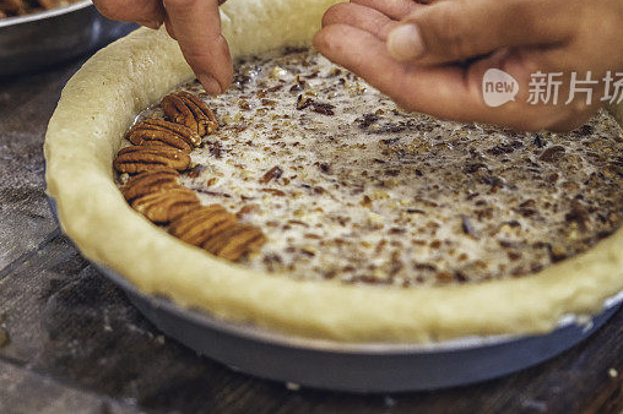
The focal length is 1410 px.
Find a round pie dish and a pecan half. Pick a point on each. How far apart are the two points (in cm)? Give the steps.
Round pie dish: pixel (319, 299), depth ~ 49.5 cm
Pecan half: pixel (150, 158), depth ~ 58.7 cm
Difference in the image plane ~ 8.1 cm
Depth difference = 58.7 - 49.5 = 9.2 cm
Total distance = sqrt(difference in the image plane**2 + depth difference**2) = sqrt(8.1**2 + 9.2**2) = 12.3 cm
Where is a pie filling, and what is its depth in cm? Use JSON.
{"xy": [369, 181], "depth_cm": 57.6}
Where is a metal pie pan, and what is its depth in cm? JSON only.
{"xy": [368, 355], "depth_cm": 49.9}
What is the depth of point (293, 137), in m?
0.606
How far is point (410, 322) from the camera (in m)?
0.489
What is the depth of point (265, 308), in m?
0.493
